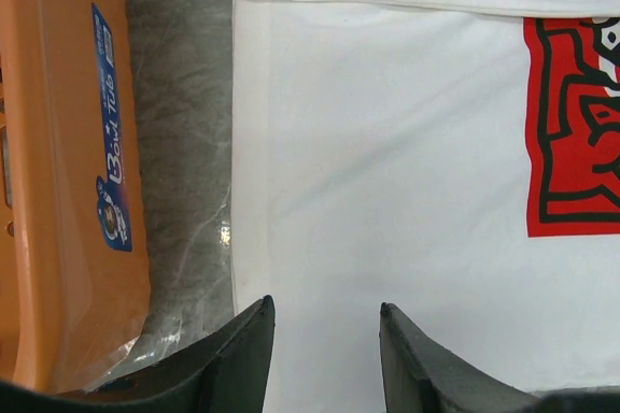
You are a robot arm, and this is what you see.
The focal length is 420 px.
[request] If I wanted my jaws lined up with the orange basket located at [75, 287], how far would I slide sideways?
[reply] Something like 4.1 in to the left.
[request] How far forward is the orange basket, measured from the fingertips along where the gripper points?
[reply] Estimated 0.7 in.
